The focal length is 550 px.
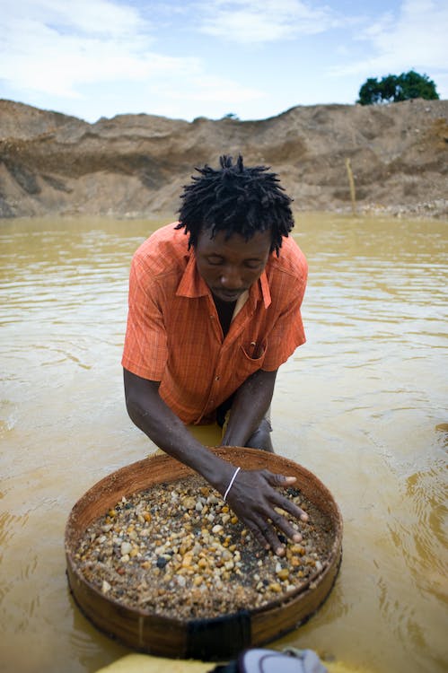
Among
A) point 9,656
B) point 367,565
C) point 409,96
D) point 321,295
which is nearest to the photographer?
point 9,656

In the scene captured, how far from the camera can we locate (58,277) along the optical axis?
7.48 m

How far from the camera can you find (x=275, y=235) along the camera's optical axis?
1927mm

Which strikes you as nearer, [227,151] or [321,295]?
[321,295]

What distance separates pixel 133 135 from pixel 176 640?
82.7 feet

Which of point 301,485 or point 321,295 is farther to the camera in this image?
point 321,295

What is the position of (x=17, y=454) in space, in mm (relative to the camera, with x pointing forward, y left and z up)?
(2691, 1009, -577)

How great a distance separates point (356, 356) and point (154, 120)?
23.2 metres

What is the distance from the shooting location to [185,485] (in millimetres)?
2223

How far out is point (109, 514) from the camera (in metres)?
2.00

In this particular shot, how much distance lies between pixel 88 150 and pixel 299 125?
9.33 meters

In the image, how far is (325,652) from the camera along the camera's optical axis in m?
1.53

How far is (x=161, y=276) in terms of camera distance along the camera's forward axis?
80.2 inches

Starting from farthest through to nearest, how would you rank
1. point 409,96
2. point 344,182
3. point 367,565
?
point 409,96
point 344,182
point 367,565

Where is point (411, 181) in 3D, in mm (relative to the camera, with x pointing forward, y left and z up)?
(20641, -7033, 5805)

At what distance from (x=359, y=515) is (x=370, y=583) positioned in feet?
1.31

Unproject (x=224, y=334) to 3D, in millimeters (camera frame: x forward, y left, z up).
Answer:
(2322, 0, 9)

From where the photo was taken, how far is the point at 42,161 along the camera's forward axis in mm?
24469

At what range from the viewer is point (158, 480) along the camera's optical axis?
2.21m

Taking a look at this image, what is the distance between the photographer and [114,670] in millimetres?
1386

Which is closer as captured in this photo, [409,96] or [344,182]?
[344,182]

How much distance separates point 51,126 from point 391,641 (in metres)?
26.4

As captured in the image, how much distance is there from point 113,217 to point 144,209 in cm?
220
